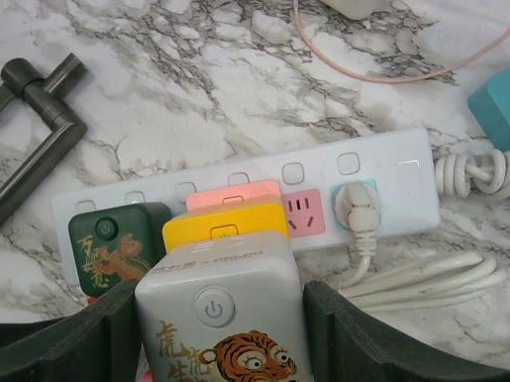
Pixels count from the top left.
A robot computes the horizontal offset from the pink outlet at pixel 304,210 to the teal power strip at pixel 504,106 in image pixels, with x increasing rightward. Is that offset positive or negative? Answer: positive
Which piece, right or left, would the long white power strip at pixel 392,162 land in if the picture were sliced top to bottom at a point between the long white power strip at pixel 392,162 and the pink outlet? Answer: right
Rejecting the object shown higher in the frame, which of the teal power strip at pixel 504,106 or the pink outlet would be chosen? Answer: the pink outlet
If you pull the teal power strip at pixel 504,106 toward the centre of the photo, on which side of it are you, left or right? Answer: left
